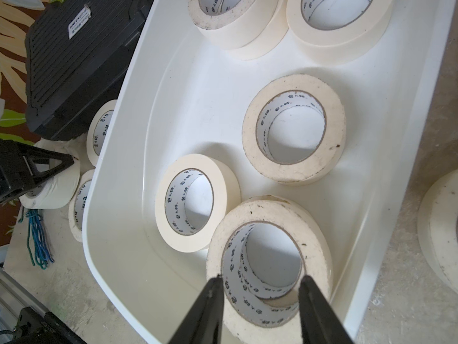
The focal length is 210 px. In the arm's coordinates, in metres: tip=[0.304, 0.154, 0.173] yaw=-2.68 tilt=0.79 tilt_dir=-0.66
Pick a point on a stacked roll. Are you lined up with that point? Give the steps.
Stacked roll: pixel (316, 241)
Going straight down, the gripper lands at: (302, 258)
Gap right in the image: about 0.012 m
Gap up in the image: about 0.012 m
Image right, in the arm's axes = (cos(yaw), sin(yaw)) = (cos(-2.68), sin(-2.68)) = (-0.895, -0.445)
Image up, in the arm's axes = (-sin(yaw), cos(yaw)) = (0.445, -0.895)
Move = gap right * image right + gap up * image up = 0.012 * (-0.895, -0.445) + 0.012 * (0.445, -0.895) = (-0.005, -0.016) m
New position = tip + move = (0.304, 0.154) + (-0.005, -0.016) = (0.299, 0.138) m
Distance to move = sqrt((-0.005)^2 + (-0.016)^2) = 0.017 m
Lined up (within 0.02 m)? 0.017 < 0.02, so yes
